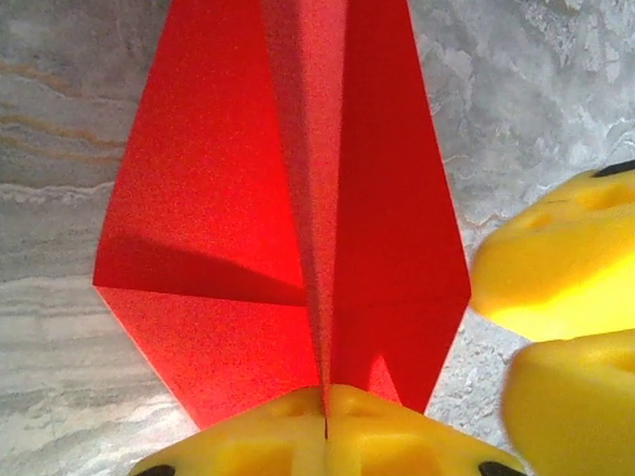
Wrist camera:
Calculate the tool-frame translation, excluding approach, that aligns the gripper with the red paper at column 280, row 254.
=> 0.9 centimetres left, 2.0 centimetres up
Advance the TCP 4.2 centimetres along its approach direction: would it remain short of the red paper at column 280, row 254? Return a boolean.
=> false
